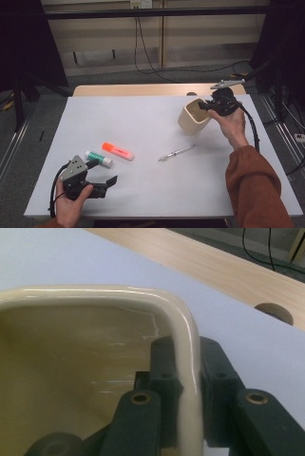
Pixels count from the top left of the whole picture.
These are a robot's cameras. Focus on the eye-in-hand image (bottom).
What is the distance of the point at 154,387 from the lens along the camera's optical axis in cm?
7.7

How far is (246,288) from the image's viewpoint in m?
0.34

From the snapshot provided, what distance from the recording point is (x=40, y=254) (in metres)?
0.36

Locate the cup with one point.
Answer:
(57, 377)

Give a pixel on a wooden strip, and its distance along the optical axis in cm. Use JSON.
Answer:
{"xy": [288, 289], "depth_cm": 33.5}

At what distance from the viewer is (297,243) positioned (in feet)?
4.19

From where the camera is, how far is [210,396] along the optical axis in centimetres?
7.7

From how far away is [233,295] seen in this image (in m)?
0.33

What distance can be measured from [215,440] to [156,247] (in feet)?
1.19

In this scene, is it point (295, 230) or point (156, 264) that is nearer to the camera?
point (156, 264)

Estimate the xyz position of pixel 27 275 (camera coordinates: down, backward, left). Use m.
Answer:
(-0.085, -0.331, 0.160)

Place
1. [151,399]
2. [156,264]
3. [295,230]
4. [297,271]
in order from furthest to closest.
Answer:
[295,230], [297,271], [156,264], [151,399]

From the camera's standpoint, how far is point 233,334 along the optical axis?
268mm

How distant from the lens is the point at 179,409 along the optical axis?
7.7 centimetres

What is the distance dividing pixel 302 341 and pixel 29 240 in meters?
0.38

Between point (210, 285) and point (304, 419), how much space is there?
20.1cm

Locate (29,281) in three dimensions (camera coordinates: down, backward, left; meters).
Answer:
(-0.076, -0.325, 0.154)

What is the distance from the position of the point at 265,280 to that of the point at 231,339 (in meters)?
0.14

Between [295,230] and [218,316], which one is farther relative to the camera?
[295,230]
